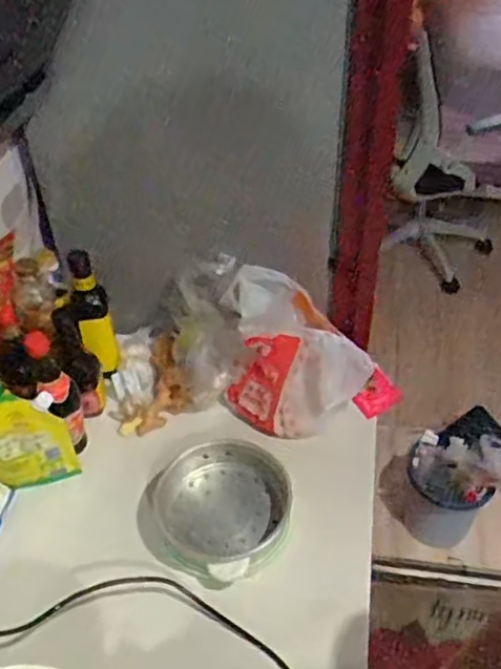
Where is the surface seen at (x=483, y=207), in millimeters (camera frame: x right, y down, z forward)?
(873, -475, 2490)

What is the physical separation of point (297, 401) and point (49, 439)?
36.9 centimetres

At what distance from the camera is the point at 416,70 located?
1.561 meters

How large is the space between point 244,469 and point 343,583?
222 millimetres

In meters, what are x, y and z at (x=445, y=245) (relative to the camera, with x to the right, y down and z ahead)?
(0.702, -0.320, 2.391)

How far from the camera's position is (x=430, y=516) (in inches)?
72.96

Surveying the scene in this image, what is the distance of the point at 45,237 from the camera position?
110.3cm

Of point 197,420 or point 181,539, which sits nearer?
point 181,539

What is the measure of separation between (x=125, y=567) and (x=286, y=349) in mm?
374

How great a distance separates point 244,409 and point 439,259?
1543 millimetres

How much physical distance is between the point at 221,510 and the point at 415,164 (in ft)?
4.640

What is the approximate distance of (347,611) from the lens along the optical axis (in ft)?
2.948

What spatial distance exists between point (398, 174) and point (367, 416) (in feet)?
3.990

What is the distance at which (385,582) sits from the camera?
159.7cm

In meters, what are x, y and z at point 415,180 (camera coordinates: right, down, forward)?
(0.526, -0.491, 2.130)

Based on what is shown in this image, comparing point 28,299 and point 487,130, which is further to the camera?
point 487,130

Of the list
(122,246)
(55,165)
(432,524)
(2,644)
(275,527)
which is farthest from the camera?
(432,524)

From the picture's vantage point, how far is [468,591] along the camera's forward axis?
1.585 meters

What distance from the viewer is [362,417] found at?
1.089 meters

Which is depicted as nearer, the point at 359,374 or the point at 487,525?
the point at 359,374

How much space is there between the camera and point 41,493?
0.987 metres

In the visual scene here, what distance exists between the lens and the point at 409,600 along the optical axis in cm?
157.3

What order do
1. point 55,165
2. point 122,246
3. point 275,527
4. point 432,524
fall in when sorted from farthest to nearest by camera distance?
point 432,524, point 122,246, point 55,165, point 275,527
